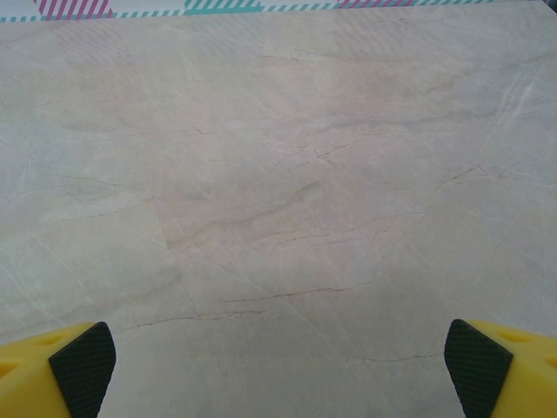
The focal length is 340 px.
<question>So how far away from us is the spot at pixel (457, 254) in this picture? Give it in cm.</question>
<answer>I'd say 17.4 centimeters.</answer>
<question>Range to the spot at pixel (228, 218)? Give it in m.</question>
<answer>It's about 0.192 meters away.</answer>
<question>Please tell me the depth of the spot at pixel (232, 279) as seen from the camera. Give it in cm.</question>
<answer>I'd say 17.2 centimeters.</answer>
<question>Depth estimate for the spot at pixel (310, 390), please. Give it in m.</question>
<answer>0.140 meters from the camera.</answer>
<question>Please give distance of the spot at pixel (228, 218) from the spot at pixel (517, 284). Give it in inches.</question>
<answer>Best guess: 5.9 inches.</answer>
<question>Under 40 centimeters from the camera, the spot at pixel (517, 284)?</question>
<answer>Yes.</answer>
